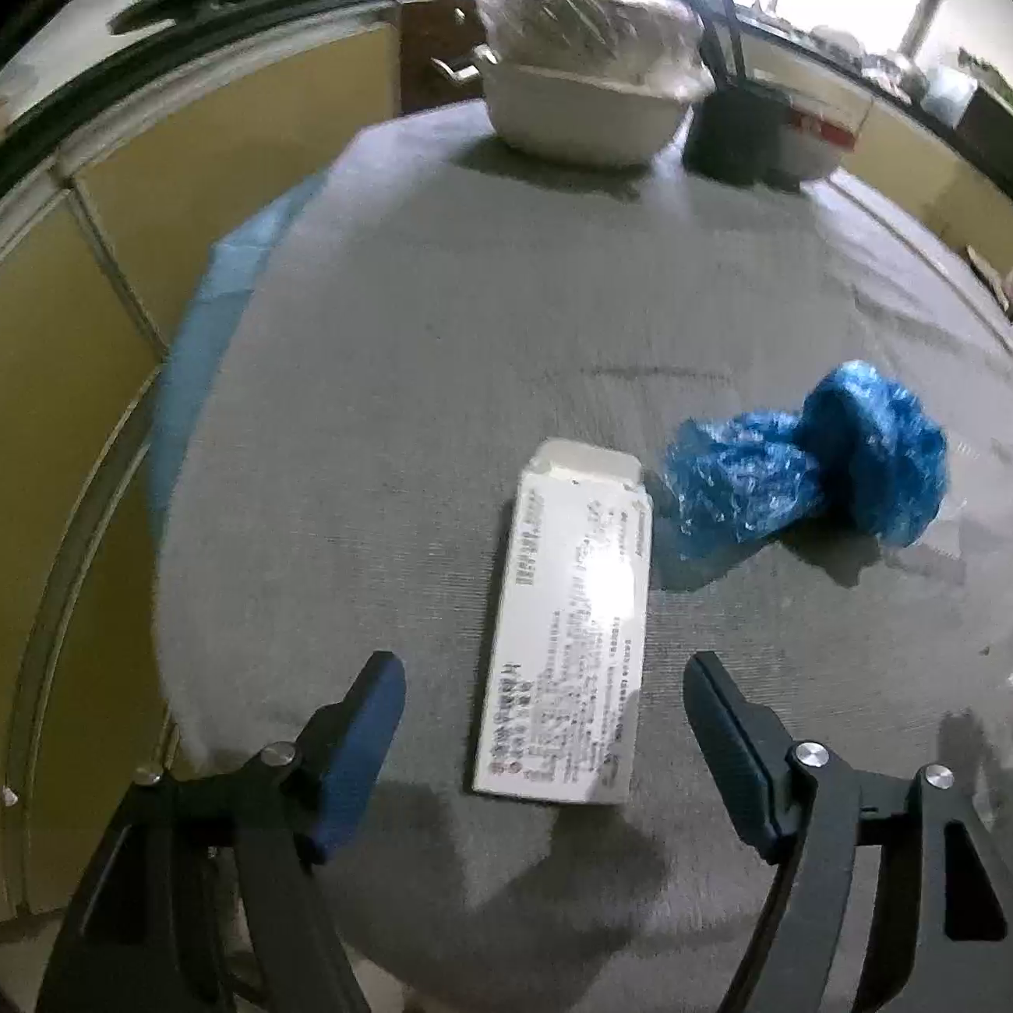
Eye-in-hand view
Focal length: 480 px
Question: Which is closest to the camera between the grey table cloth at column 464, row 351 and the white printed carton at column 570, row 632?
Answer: The white printed carton is closer to the camera.

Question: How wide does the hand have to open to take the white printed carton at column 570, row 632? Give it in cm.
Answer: Maybe 4.7 cm.

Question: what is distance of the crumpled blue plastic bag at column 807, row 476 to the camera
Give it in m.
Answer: It's 0.161 m away.

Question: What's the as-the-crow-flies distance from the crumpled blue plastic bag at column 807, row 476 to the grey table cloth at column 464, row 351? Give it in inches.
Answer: Straight line: 5.9 in.

